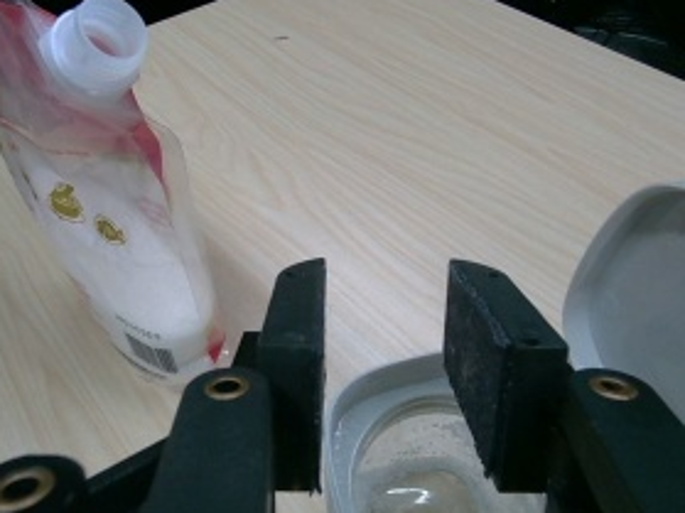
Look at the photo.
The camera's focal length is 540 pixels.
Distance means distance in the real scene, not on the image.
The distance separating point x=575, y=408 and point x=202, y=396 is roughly 1.9 in.
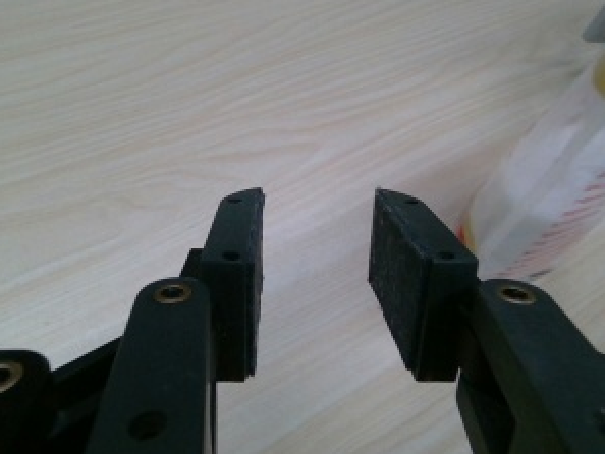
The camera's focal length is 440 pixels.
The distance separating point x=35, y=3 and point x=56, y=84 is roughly 4.0 in.
